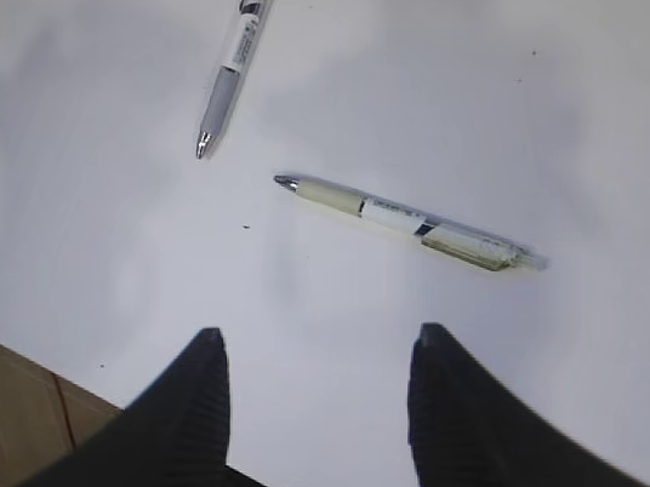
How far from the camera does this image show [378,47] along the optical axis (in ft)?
1.079

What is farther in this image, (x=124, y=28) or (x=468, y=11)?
(x=124, y=28)

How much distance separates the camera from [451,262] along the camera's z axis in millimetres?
316

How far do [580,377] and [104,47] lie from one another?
0.337m

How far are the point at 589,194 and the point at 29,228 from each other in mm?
338

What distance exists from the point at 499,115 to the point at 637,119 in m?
0.065

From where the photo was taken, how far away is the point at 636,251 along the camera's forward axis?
0.292m

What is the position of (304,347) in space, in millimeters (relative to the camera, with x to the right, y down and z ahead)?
(-11, 58, 337)

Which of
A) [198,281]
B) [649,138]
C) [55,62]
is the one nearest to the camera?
[649,138]

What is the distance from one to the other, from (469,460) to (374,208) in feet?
0.795

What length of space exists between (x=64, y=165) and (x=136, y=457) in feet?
1.146

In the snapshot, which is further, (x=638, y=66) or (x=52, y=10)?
(x=52, y=10)

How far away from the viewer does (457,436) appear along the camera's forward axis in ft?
0.291

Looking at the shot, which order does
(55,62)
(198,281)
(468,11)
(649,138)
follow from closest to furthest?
(649,138) → (468,11) → (198,281) → (55,62)

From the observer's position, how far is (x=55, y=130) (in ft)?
1.268

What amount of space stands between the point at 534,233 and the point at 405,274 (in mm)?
69

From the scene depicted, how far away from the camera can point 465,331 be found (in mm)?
314

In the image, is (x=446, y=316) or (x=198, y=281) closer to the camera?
(x=446, y=316)

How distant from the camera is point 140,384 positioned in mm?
365

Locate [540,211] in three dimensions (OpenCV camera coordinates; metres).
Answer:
(0.110, -0.016, 0.305)

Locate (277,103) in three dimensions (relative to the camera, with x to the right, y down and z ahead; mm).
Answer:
(-28, -82, 344)

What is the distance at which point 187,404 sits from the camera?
88 mm

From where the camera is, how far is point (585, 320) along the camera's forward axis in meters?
0.298
